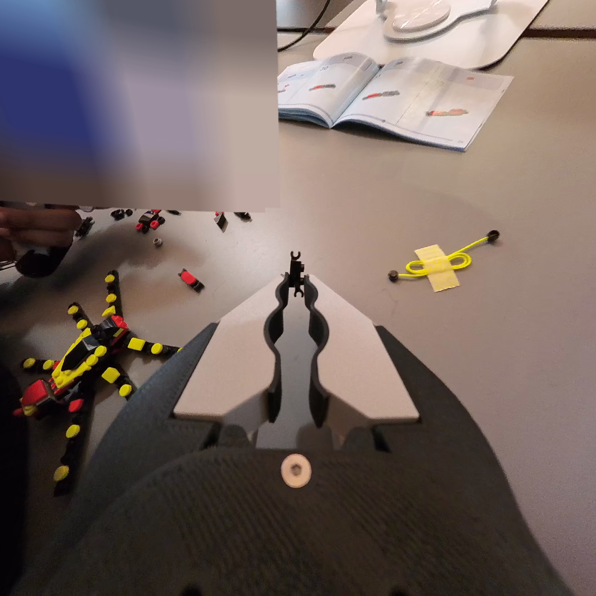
Between pixel [492, 7] and pixel [281, 437], which is nearer the lens? Return JSON.
Answer: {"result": "pixel [281, 437]"}
Between pixel [351, 41] and pixel [25, 565], which is nearer the lens? Return JSON.
Answer: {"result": "pixel [25, 565]"}
Between pixel [328, 324] and pixel [347, 275], which is nearer the lens? Return JSON.
Answer: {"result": "pixel [328, 324]"}
